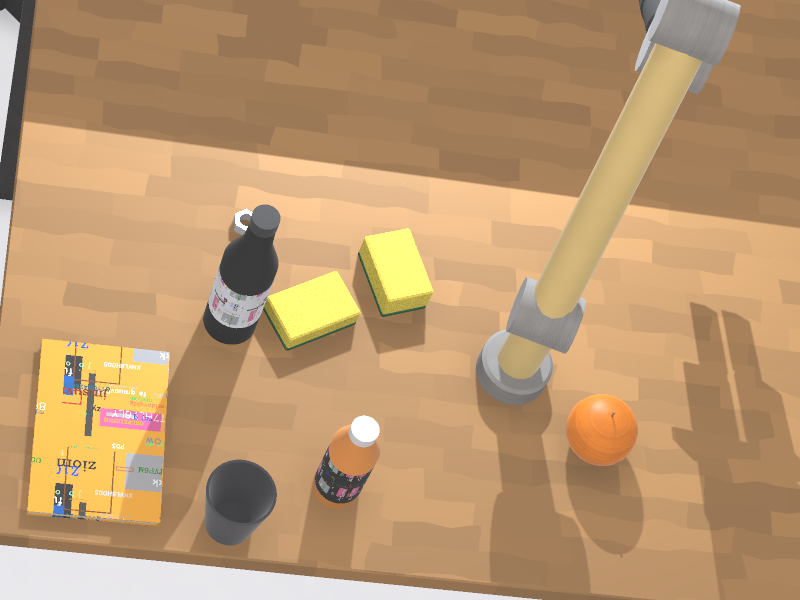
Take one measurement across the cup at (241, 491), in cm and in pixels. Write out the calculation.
Real size ≈ 8.7 cm
Opposite edges: (241, 460), (241, 542)
Size in pixels = 542 - 460 = 82 px
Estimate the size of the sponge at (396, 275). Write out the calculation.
Real size ≈ 9.4 cm
Opposite edges: (381, 234), (409, 310)
Size in pixels = sqrt((409 - 381)^2 + (310 - 234)^2) = 81 px
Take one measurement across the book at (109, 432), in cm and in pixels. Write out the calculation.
Real size ≈ 13.9 cm
Opposite edges: (34, 426), (164, 438)
Size in pixels = sqrt((164 - 34)^2 + (438 - 426)^2) = 131 px
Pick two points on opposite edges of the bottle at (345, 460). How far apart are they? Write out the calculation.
Real size ≈ 5.0 cm
Opposite edges: (327, 451), (370, 472)
Size in pixels = sqrt((370 - 327)^2 + (472 - 451)^2) = 48 px
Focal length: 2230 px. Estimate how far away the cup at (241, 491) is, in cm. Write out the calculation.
Distance = focal length * real size / size in pixels = 2230 * 8.7 / 82 = 236.6 cm
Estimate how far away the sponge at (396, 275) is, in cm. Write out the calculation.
Distance = focal length * real size / size in pixels = 2230 * 9.4 / 81 = 258.8 cm
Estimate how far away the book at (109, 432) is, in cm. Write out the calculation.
Distance = focal length * real size / size in pixels = 2230 * 13.9 / 131 = 236.6 cm
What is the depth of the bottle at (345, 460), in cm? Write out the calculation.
Distance = focal length * real size / size in pixels = 2230 * 5.0 / 48 = 232.3 cm
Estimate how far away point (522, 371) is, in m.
2.478
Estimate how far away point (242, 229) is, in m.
2.530
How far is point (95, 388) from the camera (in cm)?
239.6
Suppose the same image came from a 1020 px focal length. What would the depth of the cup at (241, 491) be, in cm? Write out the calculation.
Distance = focal length * real size / size in pixels = 1020 * 8.7 / 82 = 108.2 cm
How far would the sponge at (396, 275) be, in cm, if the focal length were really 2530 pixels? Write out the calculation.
Distance = focal length * real size / size in pixels = 2530 * 9.4 / 81 = 293.6 cm
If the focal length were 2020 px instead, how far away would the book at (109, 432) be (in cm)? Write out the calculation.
Distance = focal length * real size / size in pixels = 2020 * 13.9 / 131 = 214.3 cm
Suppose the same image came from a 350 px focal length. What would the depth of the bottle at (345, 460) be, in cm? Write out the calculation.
Distance = focal length * real size / size in pixels = 350 * 5.0 / 48 = 36.5 cm
